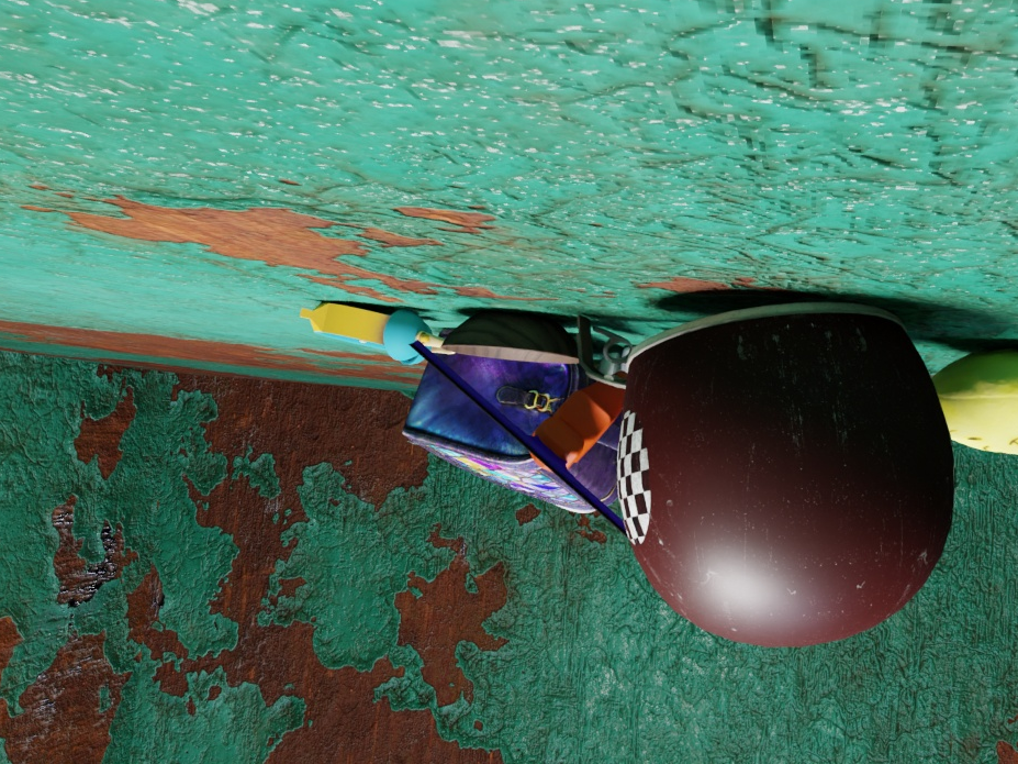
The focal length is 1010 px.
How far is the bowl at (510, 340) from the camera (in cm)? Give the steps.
Opposite edges: (445, 337), (576, 351)
Real size ≈ 11.0 cm
Apparent size = √((576 - 445)² + (351 - 337)²) = 132 px
Depth = focal length · real size / apparent size = 1010 · 11.0 / 132 = 84.2 cm
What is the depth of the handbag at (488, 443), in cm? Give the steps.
Opposite edges: (405, 418), (617, 496)
Real size ≈ 22.8 cm
Apparent size = √((617 - 405)² + (496 - 418)²) = 226 px
Depth = focal length · real size / apparent size = 1010 · 22.8 / 226 = 101.9 cm
